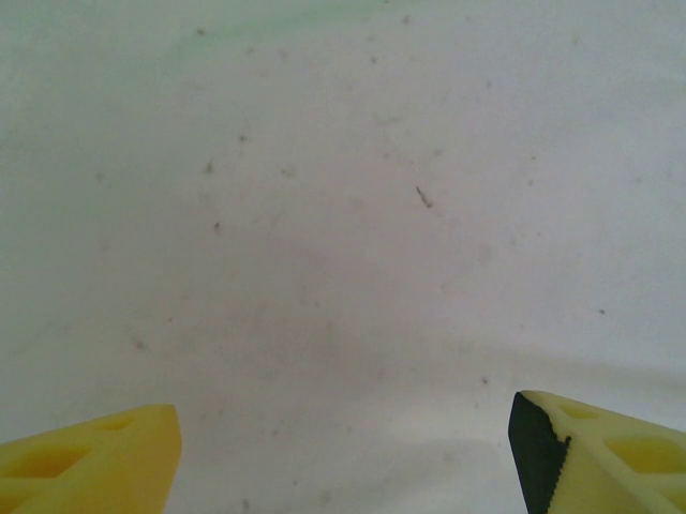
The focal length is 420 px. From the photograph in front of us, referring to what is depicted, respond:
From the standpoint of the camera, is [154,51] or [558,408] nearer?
[558,408]

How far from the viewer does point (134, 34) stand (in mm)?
119

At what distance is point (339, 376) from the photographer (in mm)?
138

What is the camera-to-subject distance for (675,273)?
0.18 metres

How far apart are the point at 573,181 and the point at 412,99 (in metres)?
0.07

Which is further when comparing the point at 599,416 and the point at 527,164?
the point at 527,164

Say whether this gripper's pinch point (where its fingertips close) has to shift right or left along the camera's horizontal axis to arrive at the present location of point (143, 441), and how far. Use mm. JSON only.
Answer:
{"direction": "left", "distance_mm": 38}

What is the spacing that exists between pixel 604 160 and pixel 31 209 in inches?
7.78

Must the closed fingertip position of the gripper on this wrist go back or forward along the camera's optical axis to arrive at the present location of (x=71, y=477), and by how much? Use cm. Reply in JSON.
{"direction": "back", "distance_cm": 3.1}

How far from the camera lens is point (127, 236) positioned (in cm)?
12.0

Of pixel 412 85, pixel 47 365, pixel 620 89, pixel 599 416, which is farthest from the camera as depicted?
pixel 620 89

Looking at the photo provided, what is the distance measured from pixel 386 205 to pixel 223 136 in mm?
56

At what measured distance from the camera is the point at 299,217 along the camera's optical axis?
0.438 ft

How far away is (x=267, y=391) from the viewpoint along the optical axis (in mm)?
132

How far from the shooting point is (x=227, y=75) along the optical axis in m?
0.13

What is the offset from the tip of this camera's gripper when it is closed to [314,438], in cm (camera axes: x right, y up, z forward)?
(-0.9, -2.4, 4.3)

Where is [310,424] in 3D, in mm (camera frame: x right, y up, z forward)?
(-9, -54, 136)

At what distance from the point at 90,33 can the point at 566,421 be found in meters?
0.15

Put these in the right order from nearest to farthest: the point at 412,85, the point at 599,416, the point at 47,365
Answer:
the point at 599,416, the point at 47,365, the point at 412,85

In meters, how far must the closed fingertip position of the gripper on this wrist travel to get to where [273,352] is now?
0.04

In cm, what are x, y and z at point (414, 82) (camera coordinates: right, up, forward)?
(2.6, 6.0, 14.3)

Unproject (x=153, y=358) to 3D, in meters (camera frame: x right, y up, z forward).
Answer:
(-0.054, -0.029, 0.123)

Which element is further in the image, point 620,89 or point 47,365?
point 620,89

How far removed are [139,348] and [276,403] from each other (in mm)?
44

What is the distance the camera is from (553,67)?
0.16 meters

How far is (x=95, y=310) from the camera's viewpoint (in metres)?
0.12
